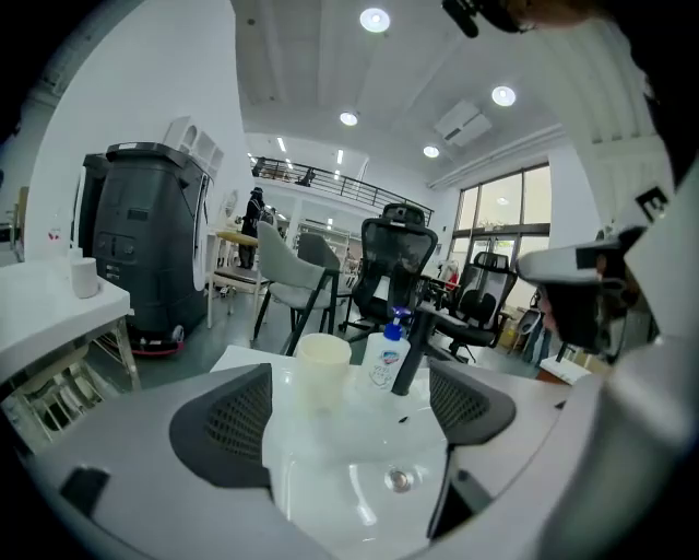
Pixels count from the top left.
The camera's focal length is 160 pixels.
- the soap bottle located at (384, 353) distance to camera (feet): 0.8
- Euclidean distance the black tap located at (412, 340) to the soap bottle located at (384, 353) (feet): 0.2
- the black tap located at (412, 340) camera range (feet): 0.9
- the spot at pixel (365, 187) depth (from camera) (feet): 18.4
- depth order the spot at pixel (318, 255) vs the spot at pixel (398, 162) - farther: spot at pixel (398, 162)
